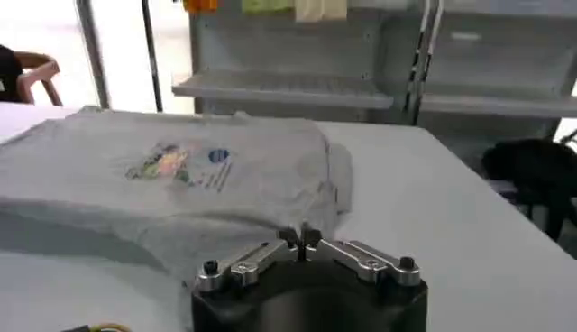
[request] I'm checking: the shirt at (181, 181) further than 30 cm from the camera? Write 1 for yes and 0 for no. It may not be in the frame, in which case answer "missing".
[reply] 1
